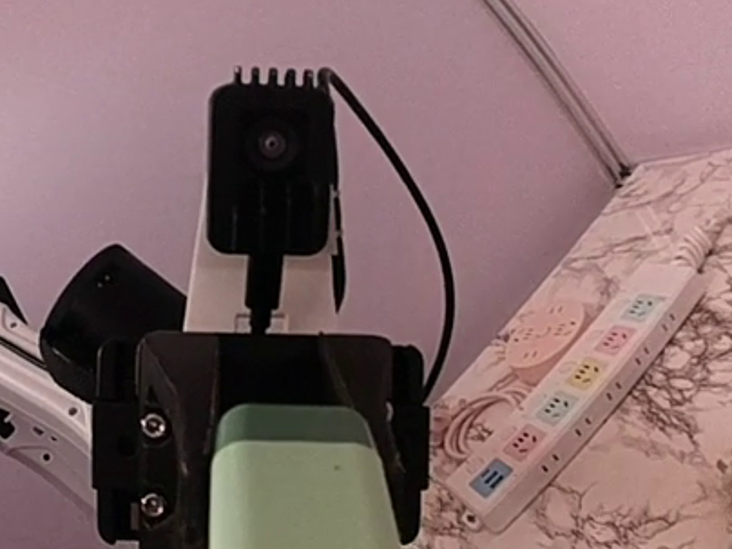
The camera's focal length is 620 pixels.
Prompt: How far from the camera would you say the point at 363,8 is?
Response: Estimated at 80.1 cm.

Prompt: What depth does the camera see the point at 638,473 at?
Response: That's 43.3 cm.

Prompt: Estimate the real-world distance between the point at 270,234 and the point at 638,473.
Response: Approximately 38.3 cm.

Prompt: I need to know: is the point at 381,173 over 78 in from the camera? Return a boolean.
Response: False

